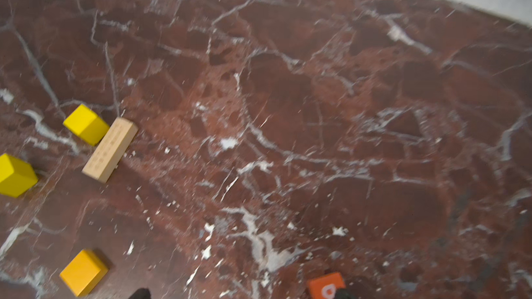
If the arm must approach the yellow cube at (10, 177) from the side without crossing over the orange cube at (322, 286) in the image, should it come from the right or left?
Left.

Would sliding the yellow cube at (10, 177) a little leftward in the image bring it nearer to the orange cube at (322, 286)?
No.

